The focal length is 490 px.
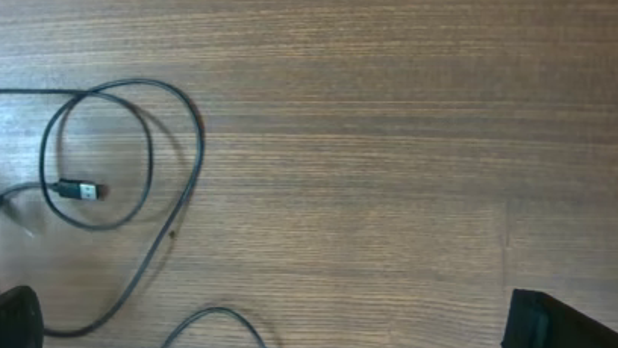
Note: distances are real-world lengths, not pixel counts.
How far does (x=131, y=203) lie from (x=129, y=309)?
77mm

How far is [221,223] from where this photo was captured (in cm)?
35.8

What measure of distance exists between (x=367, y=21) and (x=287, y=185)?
133 millimetres

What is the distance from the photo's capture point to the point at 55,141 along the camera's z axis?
14.42 inches

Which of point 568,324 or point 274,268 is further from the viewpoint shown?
point 274,268

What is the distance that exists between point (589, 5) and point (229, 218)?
299mm

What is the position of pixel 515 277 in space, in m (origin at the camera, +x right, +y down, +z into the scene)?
(0.140, 0.070, 0.347)

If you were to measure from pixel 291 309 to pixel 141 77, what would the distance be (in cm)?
20.4

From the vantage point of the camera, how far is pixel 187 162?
0.360 metres

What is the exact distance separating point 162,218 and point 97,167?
6.5 cm

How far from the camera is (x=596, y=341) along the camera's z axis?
0.252ft

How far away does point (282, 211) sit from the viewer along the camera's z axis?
1.168 feet

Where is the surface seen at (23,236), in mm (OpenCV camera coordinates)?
(-218, 48, 366)

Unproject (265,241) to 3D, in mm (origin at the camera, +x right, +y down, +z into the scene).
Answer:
(-31, 48, 356)

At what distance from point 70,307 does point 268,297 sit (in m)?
0.149

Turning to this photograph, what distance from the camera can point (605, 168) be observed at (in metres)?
0.346

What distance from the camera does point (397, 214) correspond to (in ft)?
1.155

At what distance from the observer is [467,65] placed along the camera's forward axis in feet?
1.154

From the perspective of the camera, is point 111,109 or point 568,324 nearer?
point 568,324

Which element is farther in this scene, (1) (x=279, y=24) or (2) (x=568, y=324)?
(1) (x=279, y=24)

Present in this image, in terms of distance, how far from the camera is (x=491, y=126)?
350mm
